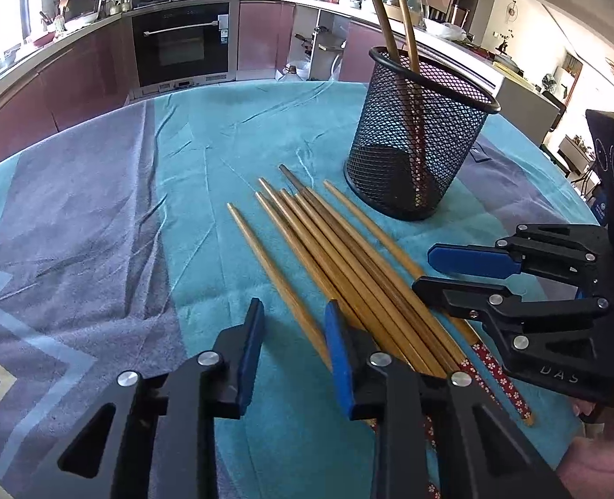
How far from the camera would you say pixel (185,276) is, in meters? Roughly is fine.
~0.13 meters
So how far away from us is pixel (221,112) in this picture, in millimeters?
~223 millimeters
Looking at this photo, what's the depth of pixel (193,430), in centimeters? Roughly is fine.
~5 centimeters
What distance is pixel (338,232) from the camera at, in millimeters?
~162 millimeters
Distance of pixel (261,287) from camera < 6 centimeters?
No
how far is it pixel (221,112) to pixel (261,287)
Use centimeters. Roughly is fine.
~18 centimeters
